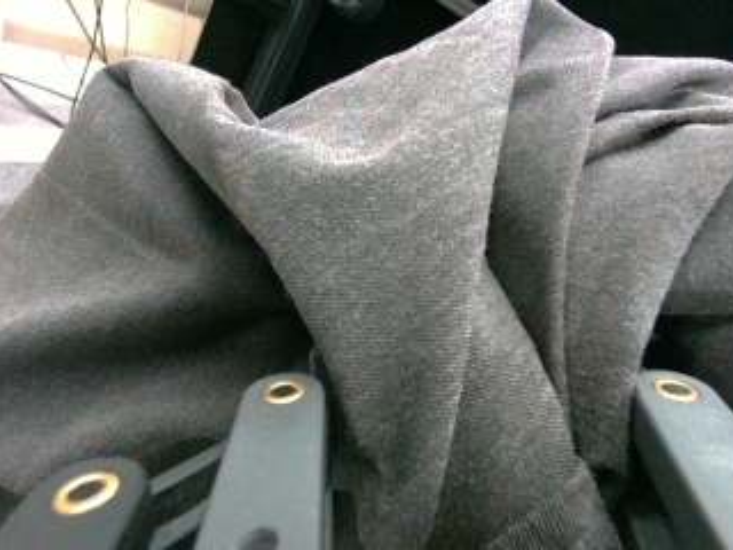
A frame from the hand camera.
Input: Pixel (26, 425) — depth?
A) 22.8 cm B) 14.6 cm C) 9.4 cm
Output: C) 9.4 cm
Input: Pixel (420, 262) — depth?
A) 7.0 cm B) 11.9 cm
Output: A) 7.0 cm
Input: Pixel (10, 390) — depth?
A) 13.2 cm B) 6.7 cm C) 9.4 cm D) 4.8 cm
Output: C) 9.4 cm
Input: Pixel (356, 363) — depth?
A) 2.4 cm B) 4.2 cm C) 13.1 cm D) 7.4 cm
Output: D) 7.4 cm
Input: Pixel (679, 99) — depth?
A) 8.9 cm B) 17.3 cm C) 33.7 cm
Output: A) 8.9 cm
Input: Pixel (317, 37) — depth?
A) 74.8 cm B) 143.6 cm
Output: B) 143.6 cm
